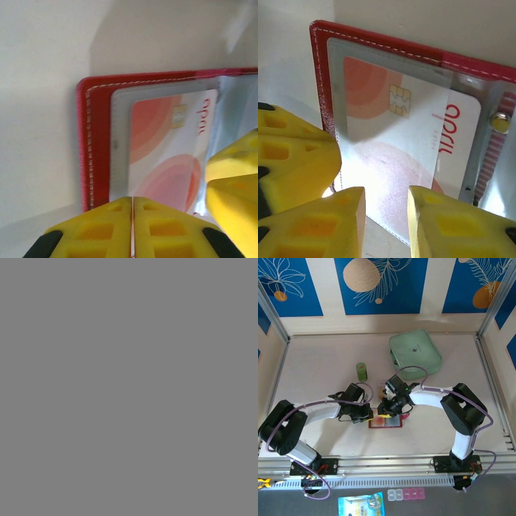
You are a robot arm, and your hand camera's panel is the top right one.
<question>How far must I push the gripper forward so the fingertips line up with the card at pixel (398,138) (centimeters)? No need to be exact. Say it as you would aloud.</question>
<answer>Two centimetres</answer>
